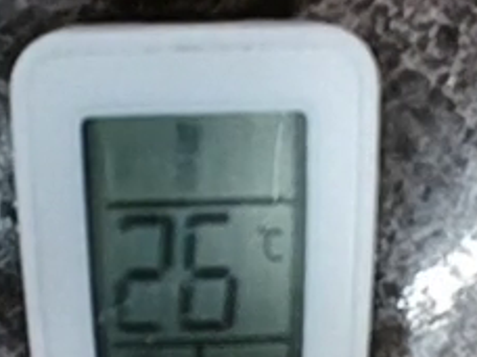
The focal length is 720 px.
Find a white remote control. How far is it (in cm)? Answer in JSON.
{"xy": [199, 157], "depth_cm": 6.8}
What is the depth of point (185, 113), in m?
0.07
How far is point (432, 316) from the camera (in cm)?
9.1
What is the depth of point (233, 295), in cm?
7.0
